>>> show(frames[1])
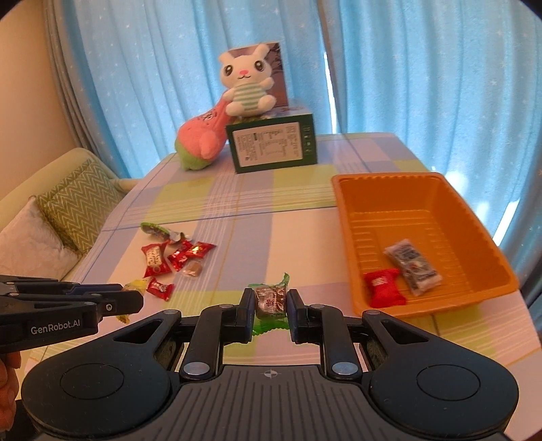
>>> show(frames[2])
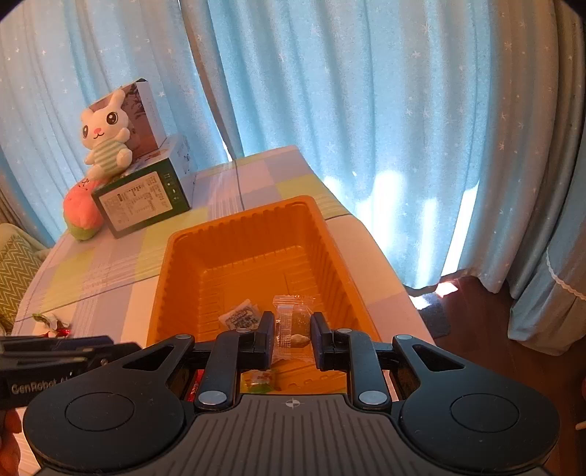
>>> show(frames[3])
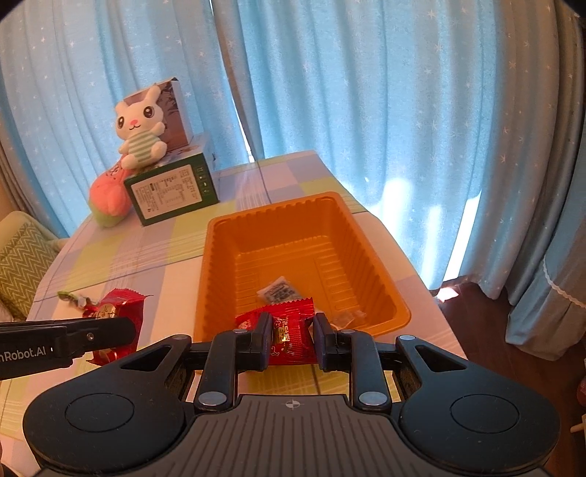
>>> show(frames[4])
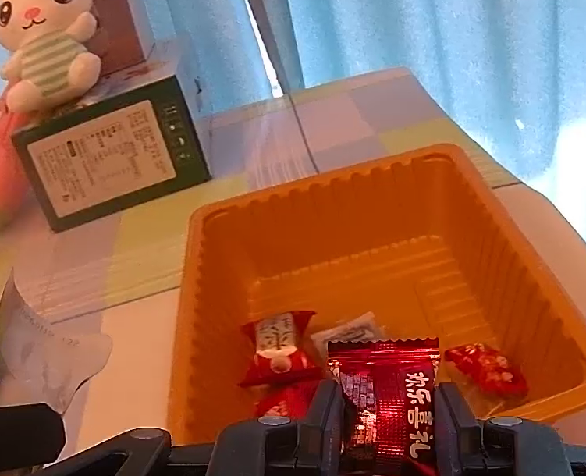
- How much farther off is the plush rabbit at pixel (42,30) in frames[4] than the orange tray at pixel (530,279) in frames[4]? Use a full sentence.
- The offset in depth of the plush rabbit at pixel (42,30) in frames[4] relative to the orange tray at pixel (530,279) in frames[4] is 0.280 meters.
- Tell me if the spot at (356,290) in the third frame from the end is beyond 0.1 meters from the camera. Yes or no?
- yes
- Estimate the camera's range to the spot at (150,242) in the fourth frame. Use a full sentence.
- Relative to the camera, the spot at (150,242) in the fourth frame sits at a depth of 0.578 meters.
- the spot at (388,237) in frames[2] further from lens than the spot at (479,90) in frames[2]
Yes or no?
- yes
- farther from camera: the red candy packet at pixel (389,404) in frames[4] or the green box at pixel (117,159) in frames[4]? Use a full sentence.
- Comparing the red candy packet at pixel (389,404) in frames[4] with the green box at pixel (117,159) in frames[4], the object at greater depth is the green box.
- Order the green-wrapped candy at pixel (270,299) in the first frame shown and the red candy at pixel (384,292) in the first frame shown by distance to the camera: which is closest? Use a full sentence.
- Of the green-wrapped candy at pixel (270,299) in the first frame shown and the red candy at pixel (384,292) in the first frame shown, the one in front from the camera's view is the green-wrapped candy.
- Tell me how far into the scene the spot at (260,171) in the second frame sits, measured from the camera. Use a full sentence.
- The camera sees the spot at (260,171) in the second frame at a depth of 0.638 meters.
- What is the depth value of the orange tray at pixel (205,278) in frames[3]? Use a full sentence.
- The orange tray at pixel (205,278) in frames[3] has a depth from the camera of 0.332 meters.
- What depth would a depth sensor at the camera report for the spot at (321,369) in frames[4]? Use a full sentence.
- The spot at (321,369) in frames[4] has a depth from the camera of 0.357 meters.
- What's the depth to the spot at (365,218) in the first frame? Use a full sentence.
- Along the camera's viewing axis, the spot at (365,218) in the first frame is 0.421 meters out.
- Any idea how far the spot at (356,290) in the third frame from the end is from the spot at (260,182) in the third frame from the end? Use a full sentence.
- The straight-line distance between the spot at (356,290) in the third frame from the end and the spot at (260,182) in the third frame from the end is 0.419 meters.
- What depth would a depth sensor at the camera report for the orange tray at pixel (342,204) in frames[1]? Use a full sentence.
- In camera coordinates, the orange tray at pixel (342,204) in frames[1] has a depth of 0.354 meters.
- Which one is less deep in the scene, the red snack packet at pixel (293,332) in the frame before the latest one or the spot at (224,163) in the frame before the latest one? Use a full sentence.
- Comparing the red snack packet at pixel (293,332) in the frame before the latest one with the spot at (224,163) in the frame before the latest one, the nearer to the camera is the red snack packet at pixel (293,332) in the frame before the latest one.
